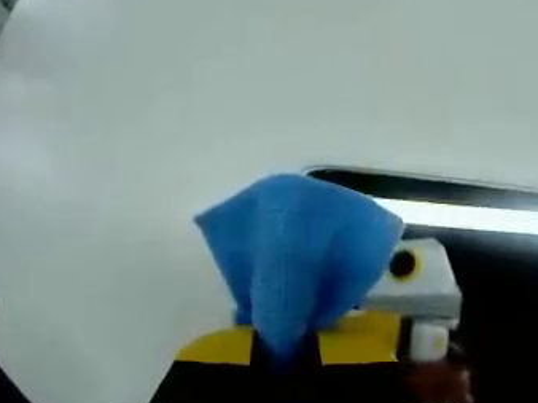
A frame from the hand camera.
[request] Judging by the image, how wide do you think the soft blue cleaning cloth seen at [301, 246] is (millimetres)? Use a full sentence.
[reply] The soft blue cleaning cloth seen at [301, 246] has a width of 58 mm.
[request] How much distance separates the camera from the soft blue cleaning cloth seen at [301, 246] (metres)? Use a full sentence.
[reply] The soft blue cleaning cloth seen at [301, 246] sits 0.104 m from the camera.
